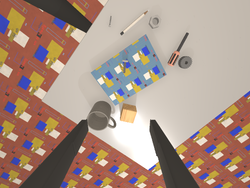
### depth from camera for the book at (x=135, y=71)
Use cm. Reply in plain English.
Relative to the camera, the book at (x=135, y=71) sits at a depth of 40.3 cm.

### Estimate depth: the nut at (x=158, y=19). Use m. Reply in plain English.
The nut at (x=158, y=19) appears at a camera distance of 0.367 m.

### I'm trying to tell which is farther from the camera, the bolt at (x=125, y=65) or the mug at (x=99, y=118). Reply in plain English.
Measured from the camera, the farther of the bolt at (x=125, y=65) and the mug at (x=99, y=118) is the mug.

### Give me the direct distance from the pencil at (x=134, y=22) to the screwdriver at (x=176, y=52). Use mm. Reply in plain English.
The segment joining the pencil at (x=134, y=22) and the screwdriver at (x=176, y=52) has a length of 170 mm.

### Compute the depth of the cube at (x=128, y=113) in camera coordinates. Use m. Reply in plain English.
The cube at (x=128, y=113) is at a depth of 0.429 m.

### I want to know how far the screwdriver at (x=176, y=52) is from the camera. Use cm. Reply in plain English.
The distance between the lens and the screwdriver at (x=176, y=52) is 39.0 cm.

